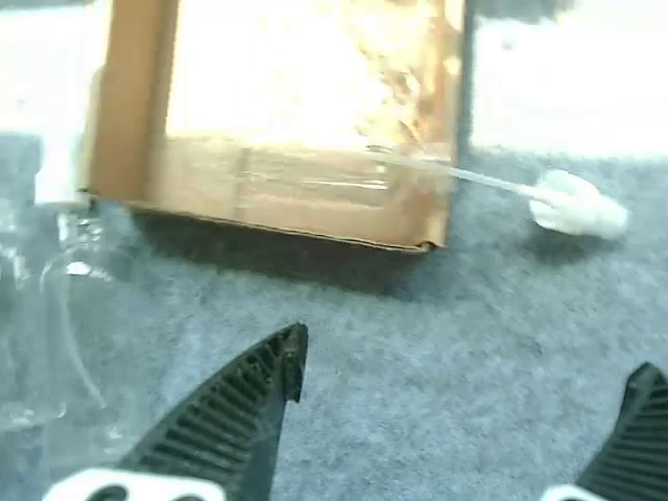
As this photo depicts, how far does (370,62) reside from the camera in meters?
0.23

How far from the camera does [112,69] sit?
21.4cm

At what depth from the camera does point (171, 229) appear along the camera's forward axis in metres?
0.24

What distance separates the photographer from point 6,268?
24.0 cm

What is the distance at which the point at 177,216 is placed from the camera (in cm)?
23.7

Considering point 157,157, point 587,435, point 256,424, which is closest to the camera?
point 256,424

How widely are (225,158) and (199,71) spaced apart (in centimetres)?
4.8

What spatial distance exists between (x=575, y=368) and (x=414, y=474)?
0.287 ft

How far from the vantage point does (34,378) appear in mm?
233

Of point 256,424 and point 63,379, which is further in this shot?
point 63,379

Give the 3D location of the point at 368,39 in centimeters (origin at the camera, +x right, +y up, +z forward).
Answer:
(1.2, 10.6, 23.5)

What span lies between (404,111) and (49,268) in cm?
19.4

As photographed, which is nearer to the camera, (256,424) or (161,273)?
(256,424)

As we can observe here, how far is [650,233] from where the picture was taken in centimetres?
21.7

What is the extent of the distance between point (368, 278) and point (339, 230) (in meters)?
0.03

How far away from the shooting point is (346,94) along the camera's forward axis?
0.23 m

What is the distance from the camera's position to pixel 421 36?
0.23 metres

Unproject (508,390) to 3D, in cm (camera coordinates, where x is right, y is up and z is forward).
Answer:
(7.5, -6.4, 21.6)

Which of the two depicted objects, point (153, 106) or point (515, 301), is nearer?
point (515, 301)

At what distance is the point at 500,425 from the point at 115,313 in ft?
0.63

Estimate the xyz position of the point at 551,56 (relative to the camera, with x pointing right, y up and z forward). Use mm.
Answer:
(100, 94, 229)

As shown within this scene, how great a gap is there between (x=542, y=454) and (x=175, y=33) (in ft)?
0.89

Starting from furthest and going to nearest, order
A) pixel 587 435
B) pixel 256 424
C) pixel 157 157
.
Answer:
1. pixel 157 157
2. pixel 587 435
3. pixel 256 424
